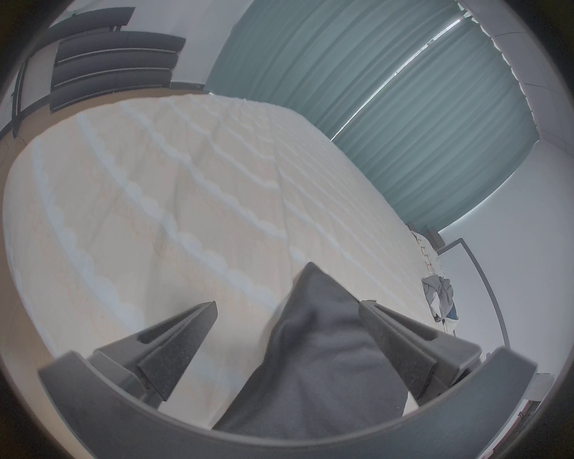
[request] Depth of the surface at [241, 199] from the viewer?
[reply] Close to 181 mm.
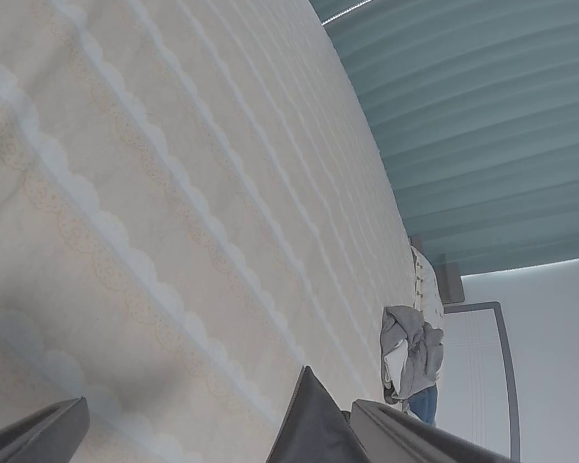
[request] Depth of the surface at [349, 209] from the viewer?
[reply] Close to 579 mm.
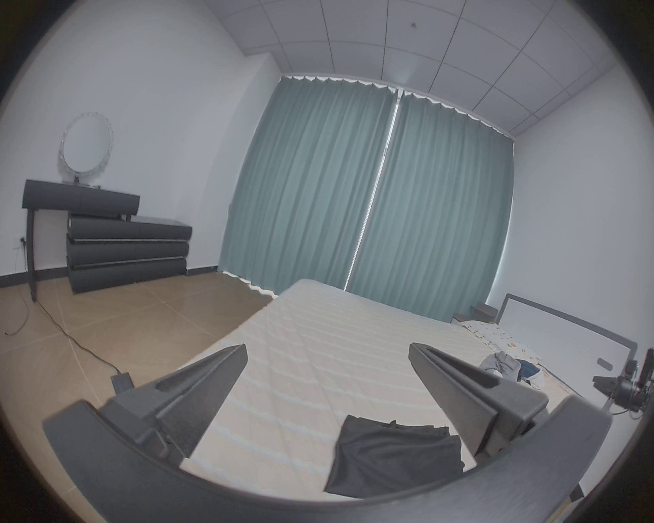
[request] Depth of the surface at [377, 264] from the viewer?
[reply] Close to 1792 mm.
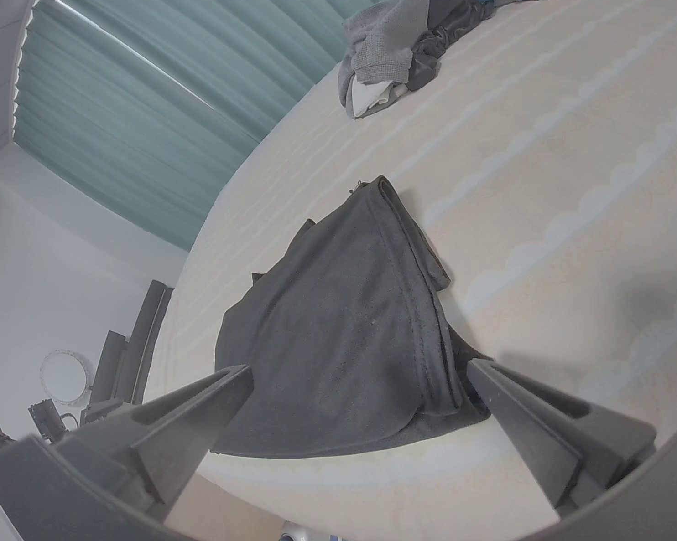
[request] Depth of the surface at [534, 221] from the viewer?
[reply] Close to 111 mm.
